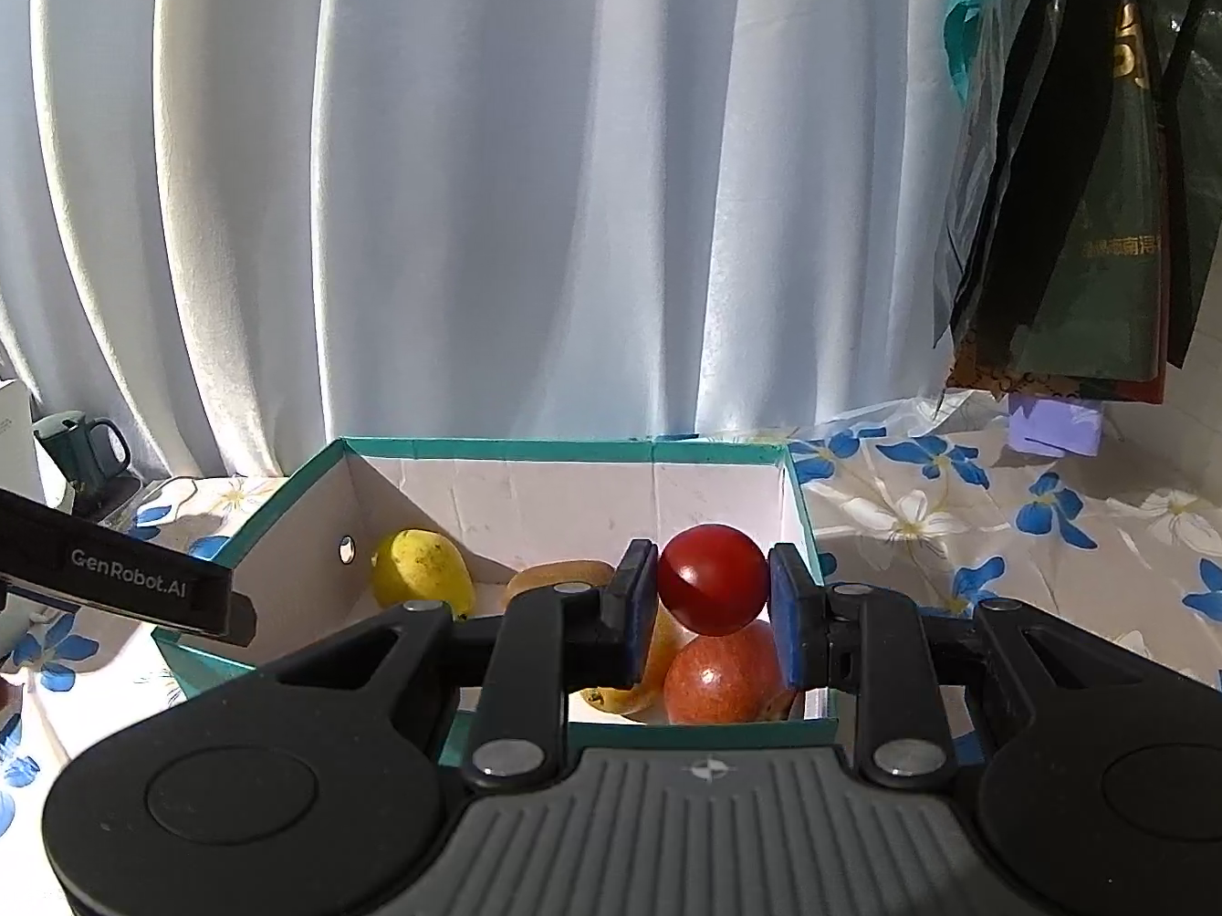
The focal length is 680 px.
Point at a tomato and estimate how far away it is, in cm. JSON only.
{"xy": [712, 566], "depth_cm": 12.2}
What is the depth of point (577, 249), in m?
0.561
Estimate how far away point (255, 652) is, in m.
0.283
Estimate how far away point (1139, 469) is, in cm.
55.2
